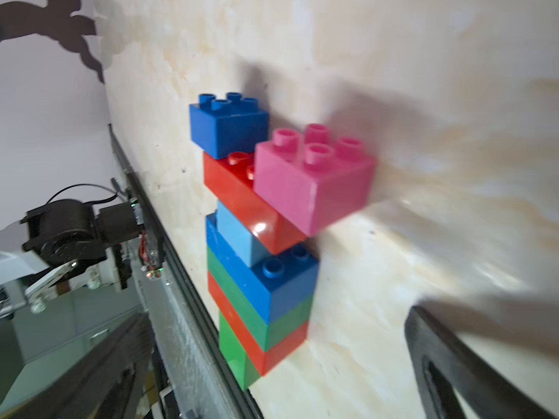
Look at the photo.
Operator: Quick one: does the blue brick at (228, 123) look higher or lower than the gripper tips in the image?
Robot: Higher
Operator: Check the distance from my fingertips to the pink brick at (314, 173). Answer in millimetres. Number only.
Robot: 54
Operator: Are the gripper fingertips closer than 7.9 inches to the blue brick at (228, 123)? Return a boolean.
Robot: True
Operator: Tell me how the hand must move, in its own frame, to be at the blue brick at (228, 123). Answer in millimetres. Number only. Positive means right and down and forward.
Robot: -24, -54, 57
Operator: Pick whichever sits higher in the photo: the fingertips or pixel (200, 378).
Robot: The fingertips
